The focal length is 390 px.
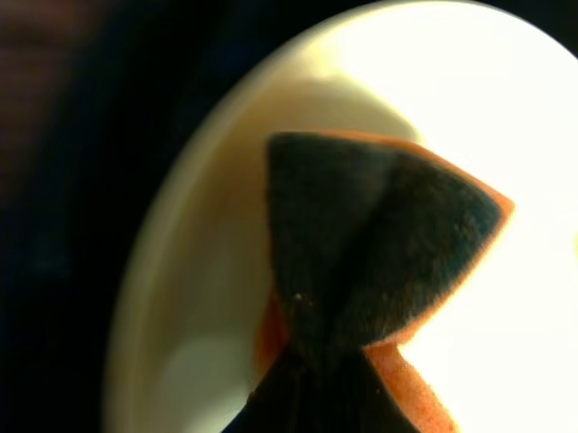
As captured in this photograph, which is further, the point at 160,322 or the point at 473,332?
the point at 473,332

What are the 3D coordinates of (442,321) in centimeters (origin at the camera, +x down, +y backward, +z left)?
(3.5, -12.4, -5.0)

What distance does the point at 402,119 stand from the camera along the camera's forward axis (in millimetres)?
120

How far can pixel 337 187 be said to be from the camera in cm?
9.9

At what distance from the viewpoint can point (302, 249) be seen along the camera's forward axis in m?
0.09

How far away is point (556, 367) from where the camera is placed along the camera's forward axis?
14.3cm

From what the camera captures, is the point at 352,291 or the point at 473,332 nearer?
the point at 352,291

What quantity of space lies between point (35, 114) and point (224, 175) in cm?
4.2

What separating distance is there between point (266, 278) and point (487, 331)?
0.08m

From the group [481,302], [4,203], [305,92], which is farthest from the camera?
[481,302]

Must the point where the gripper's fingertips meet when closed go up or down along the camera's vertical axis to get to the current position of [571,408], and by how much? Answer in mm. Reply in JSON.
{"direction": "down", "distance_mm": 43}

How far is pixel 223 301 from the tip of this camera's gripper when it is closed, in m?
0.03

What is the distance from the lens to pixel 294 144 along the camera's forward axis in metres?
0.10

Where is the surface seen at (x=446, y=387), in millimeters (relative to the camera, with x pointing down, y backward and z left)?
(57, -125, -52)

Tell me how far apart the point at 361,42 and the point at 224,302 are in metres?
0.08

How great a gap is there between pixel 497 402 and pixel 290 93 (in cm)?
12.7

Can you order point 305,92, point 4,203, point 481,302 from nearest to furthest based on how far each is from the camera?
point 4,203
point 305,92
point 481,302

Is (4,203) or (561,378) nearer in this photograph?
(4,203)

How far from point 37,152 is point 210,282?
0.05 metres

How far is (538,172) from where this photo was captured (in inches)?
5.52

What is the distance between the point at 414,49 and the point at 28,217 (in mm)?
110

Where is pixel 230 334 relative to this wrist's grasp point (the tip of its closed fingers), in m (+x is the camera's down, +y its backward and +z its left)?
(-0.003, -0.008, 0.022)

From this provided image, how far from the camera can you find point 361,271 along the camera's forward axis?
0.304 ft

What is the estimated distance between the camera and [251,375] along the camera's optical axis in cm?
10.4

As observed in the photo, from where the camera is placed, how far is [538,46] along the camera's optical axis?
136mm

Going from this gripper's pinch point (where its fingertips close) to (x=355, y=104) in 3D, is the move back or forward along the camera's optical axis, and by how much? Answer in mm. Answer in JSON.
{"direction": "forward", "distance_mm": 20}

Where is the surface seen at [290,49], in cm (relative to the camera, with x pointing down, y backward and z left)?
(-4.6, -10.8, -0.1)
